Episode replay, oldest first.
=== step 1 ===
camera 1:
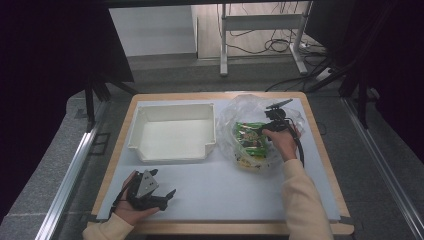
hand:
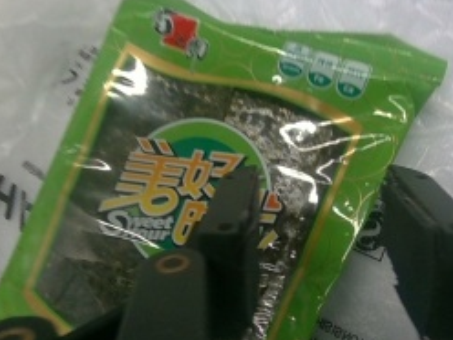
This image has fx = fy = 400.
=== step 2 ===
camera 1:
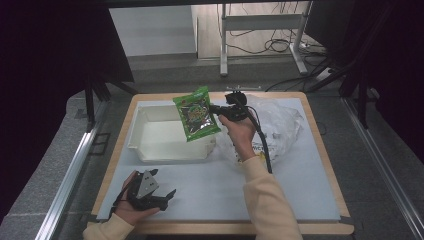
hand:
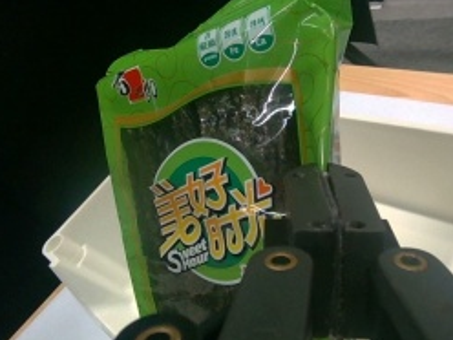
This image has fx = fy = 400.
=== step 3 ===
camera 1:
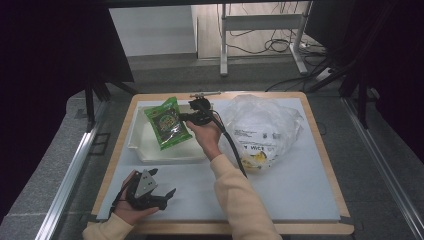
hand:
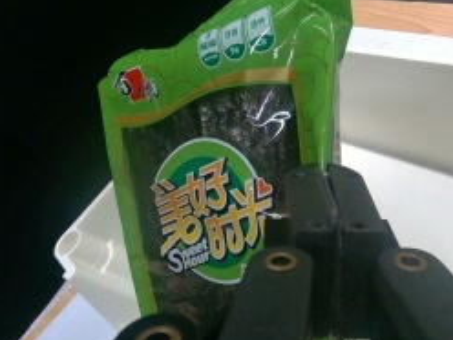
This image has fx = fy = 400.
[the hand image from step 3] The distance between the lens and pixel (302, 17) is 0.110 m.
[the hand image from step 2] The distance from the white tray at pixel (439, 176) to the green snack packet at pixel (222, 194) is 0.175 m.
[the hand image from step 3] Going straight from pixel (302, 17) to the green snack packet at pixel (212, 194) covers 0.062 m.
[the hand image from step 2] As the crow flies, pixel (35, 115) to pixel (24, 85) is 0.076 m.
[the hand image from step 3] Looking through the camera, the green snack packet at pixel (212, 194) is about 0.134 m away.
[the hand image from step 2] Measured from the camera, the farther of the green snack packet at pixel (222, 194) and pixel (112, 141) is pixel (112, 141).
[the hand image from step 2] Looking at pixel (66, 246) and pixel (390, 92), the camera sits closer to pixel (66, 246).
